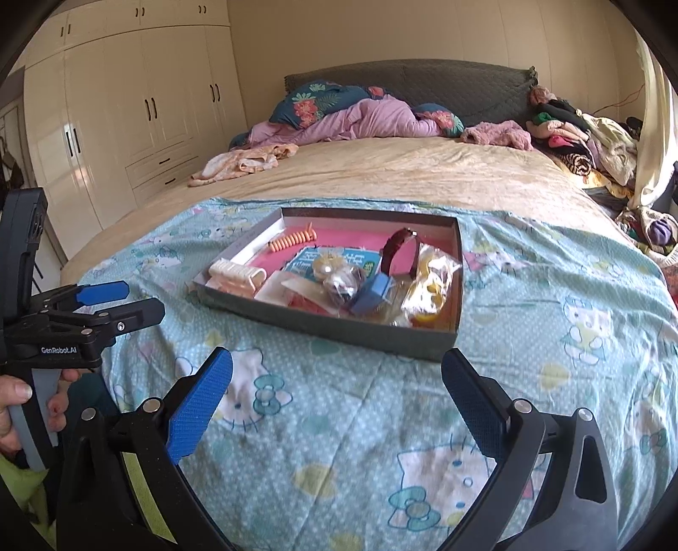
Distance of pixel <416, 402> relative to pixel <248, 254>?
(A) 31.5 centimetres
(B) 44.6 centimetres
A
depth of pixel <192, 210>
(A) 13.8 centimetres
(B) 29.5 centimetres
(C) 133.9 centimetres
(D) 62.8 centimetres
D
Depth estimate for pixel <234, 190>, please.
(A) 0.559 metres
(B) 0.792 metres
B
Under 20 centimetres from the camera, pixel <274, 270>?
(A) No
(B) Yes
A
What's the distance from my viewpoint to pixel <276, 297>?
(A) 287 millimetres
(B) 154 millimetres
A
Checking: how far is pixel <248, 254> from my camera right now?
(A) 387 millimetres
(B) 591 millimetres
A
